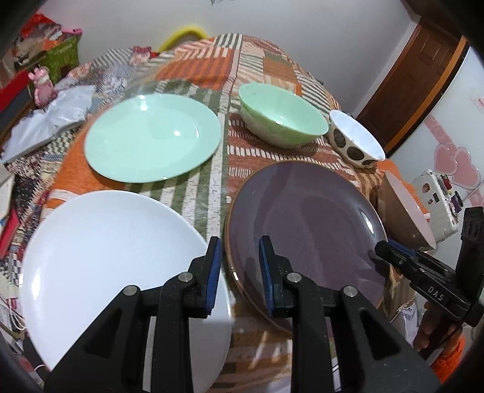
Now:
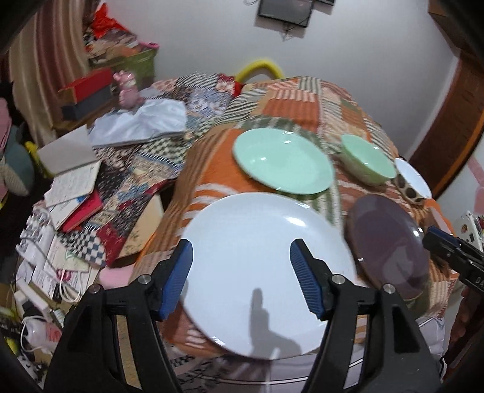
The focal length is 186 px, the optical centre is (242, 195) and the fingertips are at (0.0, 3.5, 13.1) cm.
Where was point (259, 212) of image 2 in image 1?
[97, 218]
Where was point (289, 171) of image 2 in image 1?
[153, 150]
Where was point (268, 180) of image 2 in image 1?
[116, 171]
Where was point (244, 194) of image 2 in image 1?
[81, 197]
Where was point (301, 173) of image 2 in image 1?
[169, 148]
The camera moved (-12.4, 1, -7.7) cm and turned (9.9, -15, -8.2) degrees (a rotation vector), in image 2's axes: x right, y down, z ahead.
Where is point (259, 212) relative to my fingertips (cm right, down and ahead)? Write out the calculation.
In image 1: (97, 218)
Lens distortion: too large to triangulate
Depth: about 22.2 cm
Right of the camera = (x - centre x) * depth / focal length = (259 - 242) * 22.2 / 186 = 2.0 cm
Down from the camera = (y - centre y) * depth / focal length = (212 - 195) * 22.2 / 186 = 2.0 cm
From the fingertips = (right, down, depth) - fingertips = (2.0, 2.0, 22.2) - (0.0, 3.5, 13.1) = (2.0, -1.5, 9.1) cm
Would closing now pinch that exact spot? no
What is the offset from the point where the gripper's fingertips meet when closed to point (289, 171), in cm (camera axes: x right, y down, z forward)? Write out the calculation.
In image 1: (153, 150)
Lens distortion: too large to triangulate
Depth: about 30.5 cm
Right of the camera: about 7.9 cm
Down from the camera: about -4.0 cm
From the fingertips = (right, down, depth) - fingertips = (7.9, -4.0, 30.5) - (0.0, 3.5, 13.1) = (7.9, -7.5, 17.4) cm
Would closing now pinch that exact spot? no
